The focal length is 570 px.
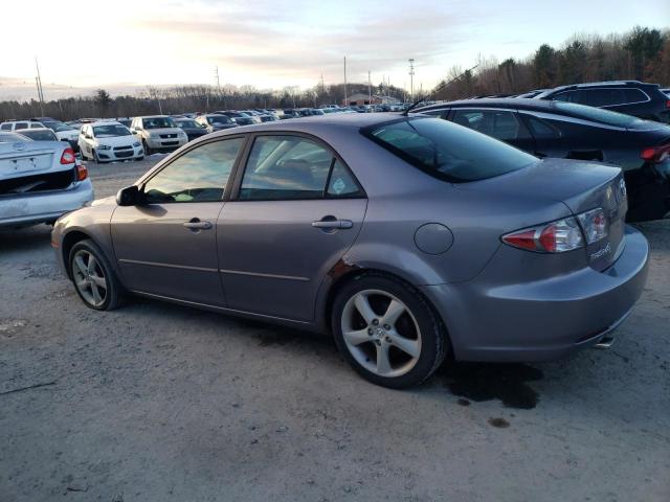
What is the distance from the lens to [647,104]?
10.4 m

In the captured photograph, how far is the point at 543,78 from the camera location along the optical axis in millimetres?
71000

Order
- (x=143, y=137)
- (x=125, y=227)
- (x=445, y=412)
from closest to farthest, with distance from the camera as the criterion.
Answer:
1. (x=445, y=412)
2. (x=125, y=227)
3. (x=143, y=137)

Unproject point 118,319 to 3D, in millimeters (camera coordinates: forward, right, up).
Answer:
(4691, -1791, -568)

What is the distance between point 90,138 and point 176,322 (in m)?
19.2

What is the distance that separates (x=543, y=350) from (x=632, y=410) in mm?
581

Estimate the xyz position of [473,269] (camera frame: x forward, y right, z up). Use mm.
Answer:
(2832, 694, -92)

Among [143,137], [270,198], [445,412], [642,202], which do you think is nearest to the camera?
[445,412]

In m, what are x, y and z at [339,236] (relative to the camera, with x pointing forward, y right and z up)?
(3.24, 0.03, 0.08)

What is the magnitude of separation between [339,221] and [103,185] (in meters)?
12.2

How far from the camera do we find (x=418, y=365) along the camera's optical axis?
3109 millimetres

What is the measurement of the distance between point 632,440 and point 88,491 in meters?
2.52

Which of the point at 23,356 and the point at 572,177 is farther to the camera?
the point at 23,356

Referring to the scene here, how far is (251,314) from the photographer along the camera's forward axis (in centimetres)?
383

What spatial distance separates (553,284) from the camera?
2.75 meters

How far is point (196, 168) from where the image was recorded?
412 centimetres

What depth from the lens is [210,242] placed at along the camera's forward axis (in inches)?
152

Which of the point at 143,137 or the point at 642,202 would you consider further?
the point at 143,137

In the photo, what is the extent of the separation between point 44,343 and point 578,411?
3.73 meters

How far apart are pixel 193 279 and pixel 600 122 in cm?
434

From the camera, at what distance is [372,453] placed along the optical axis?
106 inches

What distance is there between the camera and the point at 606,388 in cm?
313
